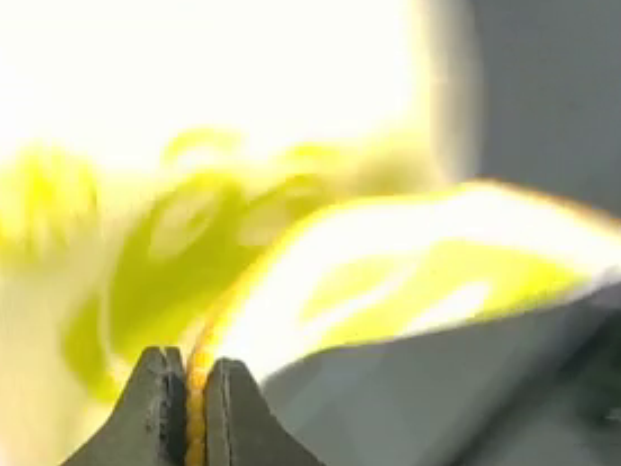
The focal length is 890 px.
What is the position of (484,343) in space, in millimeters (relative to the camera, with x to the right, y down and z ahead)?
(76, 49, 399)

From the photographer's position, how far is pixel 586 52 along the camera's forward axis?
430 millimetres

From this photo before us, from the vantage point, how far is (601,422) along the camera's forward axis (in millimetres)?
468

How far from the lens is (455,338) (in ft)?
1.260

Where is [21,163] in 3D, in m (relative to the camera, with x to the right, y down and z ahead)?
(-0.066, -0.016, 0.196)

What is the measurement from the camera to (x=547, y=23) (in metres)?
0.406

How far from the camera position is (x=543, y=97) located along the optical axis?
1.349 feet

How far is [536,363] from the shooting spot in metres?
0.429

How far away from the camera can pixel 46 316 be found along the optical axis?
189mm

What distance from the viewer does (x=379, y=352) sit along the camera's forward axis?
35.1 centimetres

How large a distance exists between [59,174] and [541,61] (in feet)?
0.872

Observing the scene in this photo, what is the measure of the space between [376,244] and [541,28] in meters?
0.248

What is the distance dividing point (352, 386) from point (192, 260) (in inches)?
5.74

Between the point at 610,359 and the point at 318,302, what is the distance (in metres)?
0.324

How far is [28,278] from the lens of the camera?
0.626ft

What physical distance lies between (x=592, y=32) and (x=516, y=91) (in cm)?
6.5

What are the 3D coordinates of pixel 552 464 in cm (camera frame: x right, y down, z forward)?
(11.8, 11.4, 44.4)
